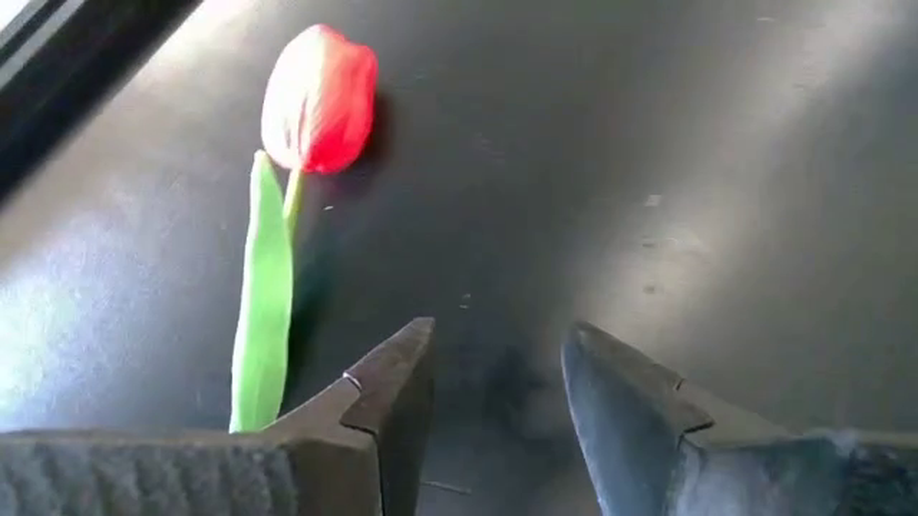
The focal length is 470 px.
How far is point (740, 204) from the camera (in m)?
0.150
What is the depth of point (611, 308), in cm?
14.8
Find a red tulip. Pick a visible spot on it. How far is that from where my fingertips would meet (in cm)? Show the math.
Where the fingertips would meet: at (505, 343), depth ≈ 11.0 cm
Red tulip: at (317, 115), depth ≈ 14.3 cm
Forward = object depth - fingertip depth = 14.3 - 11.0 = 3.3 cm
Right of the fingertips ≈ -5.5 cm
Down from the fingertips ≈ -6.4 cm
Straight-line distance = sqrt(forward^2 + right^2 + down^2) = sqrt(3.3^2 + (-5.5)^2 + (-6.4)^2) = 9.1 cm
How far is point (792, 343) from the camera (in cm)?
14.1
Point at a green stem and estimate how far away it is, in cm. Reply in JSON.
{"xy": [297, 178], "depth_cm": 15.6}
